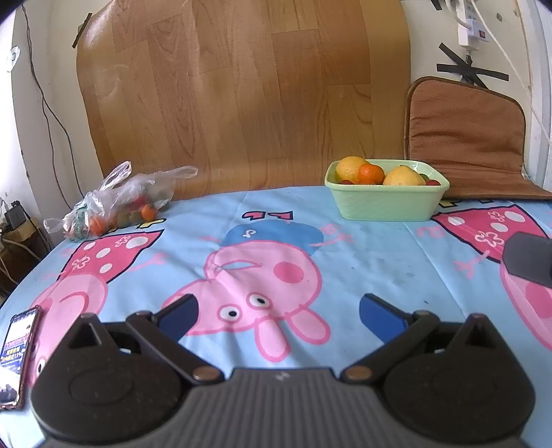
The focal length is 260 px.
**the camera and point [479, 258] less than 0.39 m apart?**
Yes

**What's the distance from my viewpoint to point [433, 349], in m? Tell me briefly.**
Looks like 0.078 m.

**Quick check: how far is point [479, 258] from point [331, 298], in m? Tell me briefly.**
It comes to 0.178 m.

**Range to point [477, 318], in m? Tell me briefly.**
Somewhere near 0.073 m.

**How much distance separates the camera from point [307, 205], in m? Tell me briefly.**
It's roughly 0.401 m from the lens.

**From the camera, how far is point [357, 240], in m? Tell me briefly.**
Close to 0.291 m.

